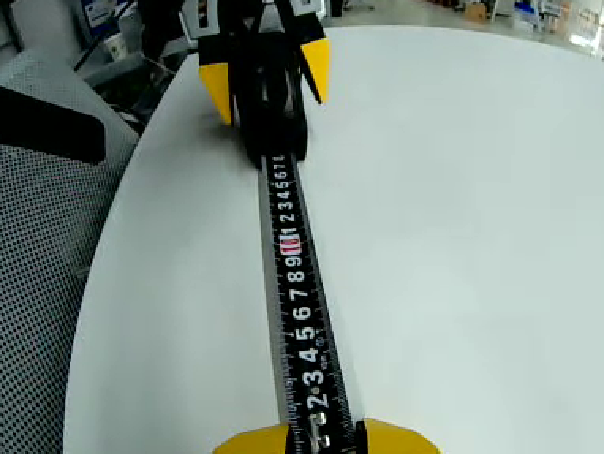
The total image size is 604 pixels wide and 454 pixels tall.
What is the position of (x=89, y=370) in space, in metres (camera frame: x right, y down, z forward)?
(-0.120, 0.076, 0.146)

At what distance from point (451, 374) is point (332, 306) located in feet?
0.21

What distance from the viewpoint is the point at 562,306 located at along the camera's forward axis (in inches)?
5.48

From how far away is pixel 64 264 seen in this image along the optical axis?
0.662ft

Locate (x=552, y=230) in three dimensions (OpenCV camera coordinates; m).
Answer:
(0.161, -0.002, 0.173)

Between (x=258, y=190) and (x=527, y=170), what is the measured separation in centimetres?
19.9

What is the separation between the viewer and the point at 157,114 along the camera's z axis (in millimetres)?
329

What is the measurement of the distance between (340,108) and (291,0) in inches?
4.23

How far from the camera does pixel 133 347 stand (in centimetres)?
15.4

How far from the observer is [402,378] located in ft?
0.43

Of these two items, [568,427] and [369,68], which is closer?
[568,427]

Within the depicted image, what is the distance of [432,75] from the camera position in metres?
0.32

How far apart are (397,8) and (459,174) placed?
4076 mm

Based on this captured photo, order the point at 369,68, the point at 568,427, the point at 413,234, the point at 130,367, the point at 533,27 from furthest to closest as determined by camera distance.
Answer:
1. the point at 533,27
2. the point at 369,68
3. the point at 413,234
4. the point at 130,367
5. the point at 568,427

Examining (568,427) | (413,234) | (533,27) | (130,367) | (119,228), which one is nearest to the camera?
(568,427)

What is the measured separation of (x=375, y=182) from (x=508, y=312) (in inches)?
4.51

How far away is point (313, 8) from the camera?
203mm

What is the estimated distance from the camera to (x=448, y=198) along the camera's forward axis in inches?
7.79

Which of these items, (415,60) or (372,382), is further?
(415,60)

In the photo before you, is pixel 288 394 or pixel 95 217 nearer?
pixel 288 394

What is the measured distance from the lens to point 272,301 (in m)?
0.16

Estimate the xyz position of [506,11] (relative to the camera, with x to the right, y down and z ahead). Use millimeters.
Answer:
(2527, -2871, 3059)

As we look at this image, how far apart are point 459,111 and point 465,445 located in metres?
0.26
